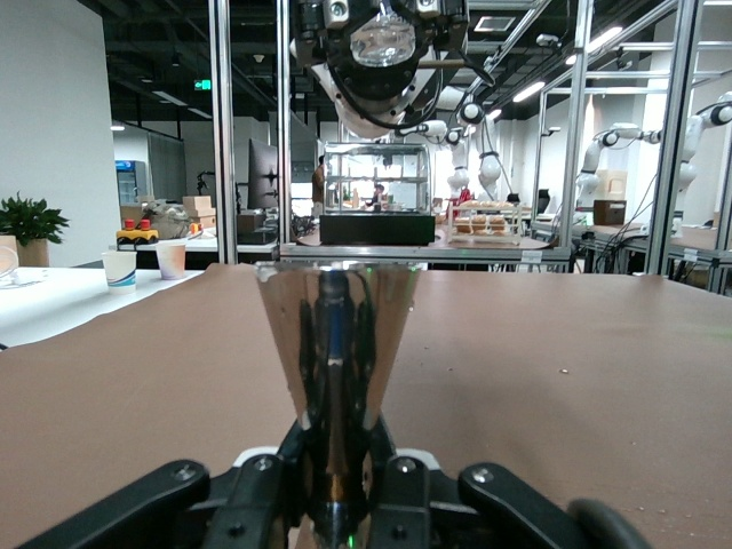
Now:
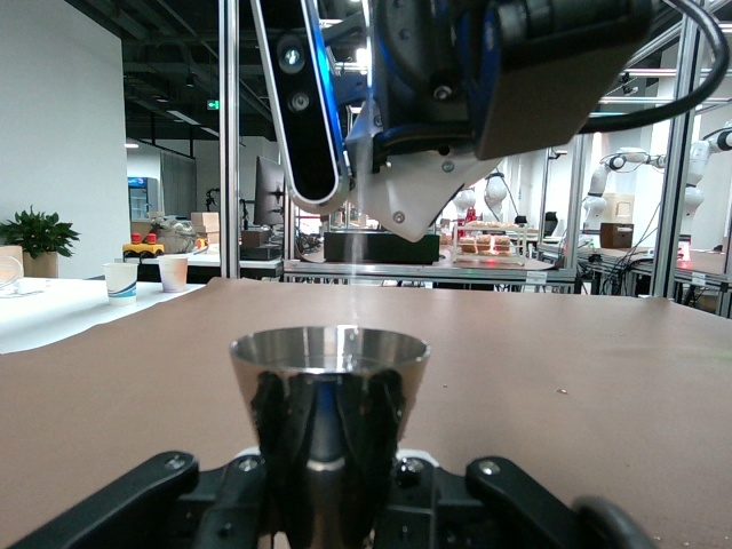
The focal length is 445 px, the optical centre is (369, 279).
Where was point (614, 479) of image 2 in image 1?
[618, 456]
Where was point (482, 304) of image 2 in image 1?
[479, 286]
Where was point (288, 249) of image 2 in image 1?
[284, 233]
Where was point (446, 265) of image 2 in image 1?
[442, 246]
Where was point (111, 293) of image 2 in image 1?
[111, 282]
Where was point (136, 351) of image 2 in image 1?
[143, 341]
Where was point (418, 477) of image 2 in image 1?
on the gripper
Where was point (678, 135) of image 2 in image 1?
[674, 110]
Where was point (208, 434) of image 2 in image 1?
[224, 422]
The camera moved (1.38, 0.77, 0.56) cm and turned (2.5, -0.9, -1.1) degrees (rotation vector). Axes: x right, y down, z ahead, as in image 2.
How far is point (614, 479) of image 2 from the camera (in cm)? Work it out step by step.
Match in image 1: (618, 456)
Lens distortion: small
With the camera's turn undone = (618, 456) rotated by (-2.5, 0.9, 1.1) degrees = (628, 486)
Shift in x = 628 - 614 = 14 px
Pixels from centre = 628 - 369 = 259 px
Depth = (focal length * move right - pixels from centre * move ahead) / shift = (445 * 1.38 - 259 * 0.56) / 14 = (614.1 - 145.04) / 14 = 469.06 / 14 = 33.5 cm
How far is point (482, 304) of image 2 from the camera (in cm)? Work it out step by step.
Match in image 1: (479, 286)
Lens distortion: small
With the camera's turn undone = (479, 286) rotated by (-2.5, 0.9, 1.1) degrees = (486, 308)
Shift in x = 486 - 482 = 4 px, too small to triangulate
Depth by eye ≈ 98.9 cm
